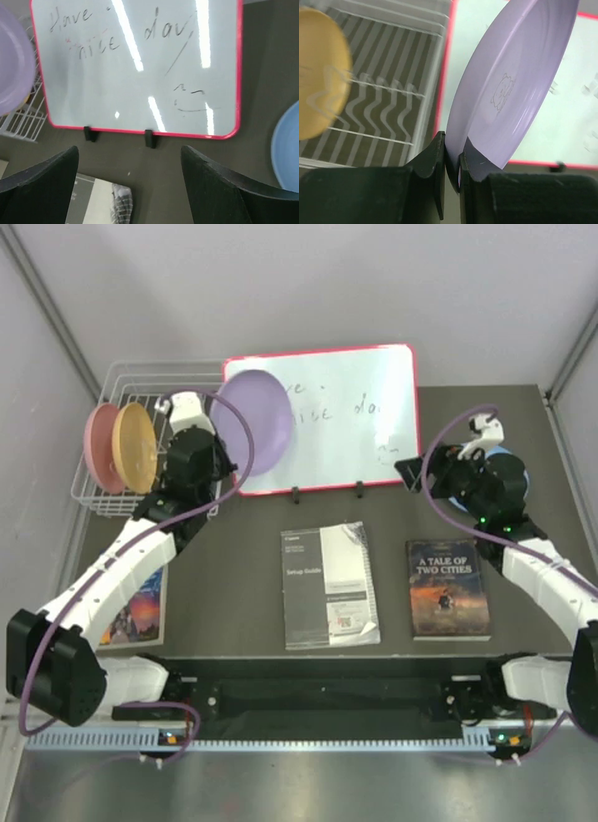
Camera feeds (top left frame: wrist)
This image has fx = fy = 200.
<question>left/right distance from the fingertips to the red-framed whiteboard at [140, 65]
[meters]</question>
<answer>Right: 0.014 meters</answer>
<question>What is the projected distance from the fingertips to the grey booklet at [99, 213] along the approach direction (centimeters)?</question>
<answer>Roughly 2.2 centimeters</answer>
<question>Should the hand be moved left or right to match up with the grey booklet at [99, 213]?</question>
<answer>Left</answer>
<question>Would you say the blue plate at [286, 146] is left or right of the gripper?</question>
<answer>Right</answer>
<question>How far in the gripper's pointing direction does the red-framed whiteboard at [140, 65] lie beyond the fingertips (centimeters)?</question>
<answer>Roughly 21.0 centimeters</answer>
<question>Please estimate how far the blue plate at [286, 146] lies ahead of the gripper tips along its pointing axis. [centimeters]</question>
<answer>Roughly 6.1 centimeters</answer>
